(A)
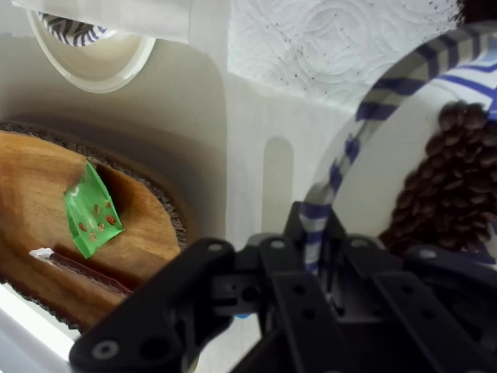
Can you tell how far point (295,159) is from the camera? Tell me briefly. Roughly 34 centimetres.
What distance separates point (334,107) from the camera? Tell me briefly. Estimated at 31 centimetres.
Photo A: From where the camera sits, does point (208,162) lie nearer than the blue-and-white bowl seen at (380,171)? no
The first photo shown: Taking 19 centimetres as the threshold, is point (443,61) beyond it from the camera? no
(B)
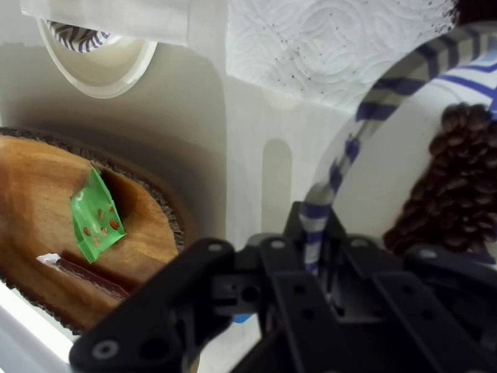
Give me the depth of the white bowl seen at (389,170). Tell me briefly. About 30 centimetres from the camera.
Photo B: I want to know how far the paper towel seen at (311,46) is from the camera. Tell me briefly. Approximately 31 centimetres.
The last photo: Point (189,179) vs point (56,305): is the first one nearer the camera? yes
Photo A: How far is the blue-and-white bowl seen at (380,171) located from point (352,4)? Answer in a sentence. They're about 12 centimetres apart.
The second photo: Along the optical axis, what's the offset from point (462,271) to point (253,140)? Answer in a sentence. The gap is 24 centimetres.
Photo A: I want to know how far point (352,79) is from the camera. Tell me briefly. 30 centimetres.
